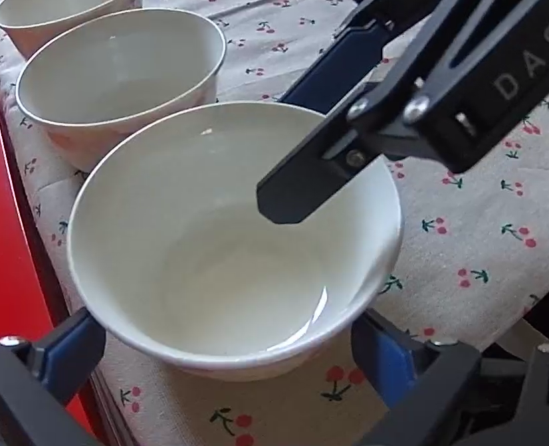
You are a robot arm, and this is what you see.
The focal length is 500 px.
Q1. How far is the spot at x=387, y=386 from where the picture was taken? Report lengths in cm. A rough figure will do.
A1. 12 cm

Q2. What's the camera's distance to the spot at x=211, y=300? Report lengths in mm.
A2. 178 mm

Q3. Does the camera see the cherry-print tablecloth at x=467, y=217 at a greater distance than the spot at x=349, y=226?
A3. yes

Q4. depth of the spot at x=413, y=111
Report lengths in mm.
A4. 102 mm

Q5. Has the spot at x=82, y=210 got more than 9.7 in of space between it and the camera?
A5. no

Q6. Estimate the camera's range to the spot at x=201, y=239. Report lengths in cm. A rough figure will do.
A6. 19 cm

